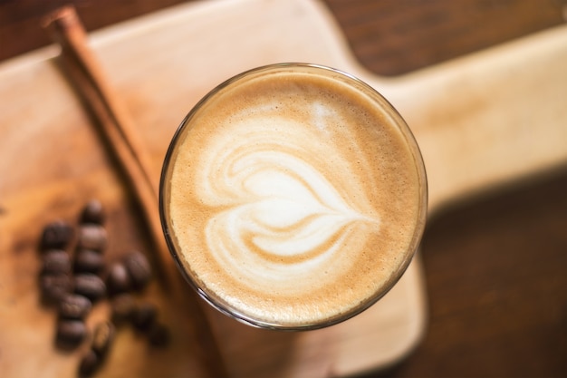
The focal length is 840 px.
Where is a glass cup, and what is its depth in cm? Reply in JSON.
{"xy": [293, 196], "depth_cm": 24.9}
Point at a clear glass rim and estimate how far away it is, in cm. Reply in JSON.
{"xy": [416, 231], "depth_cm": 24.8}
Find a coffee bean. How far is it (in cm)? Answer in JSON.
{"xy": [138, 269], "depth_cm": 28.7}
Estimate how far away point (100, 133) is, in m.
0.295
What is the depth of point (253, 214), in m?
0.248
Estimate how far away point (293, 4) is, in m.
0.299
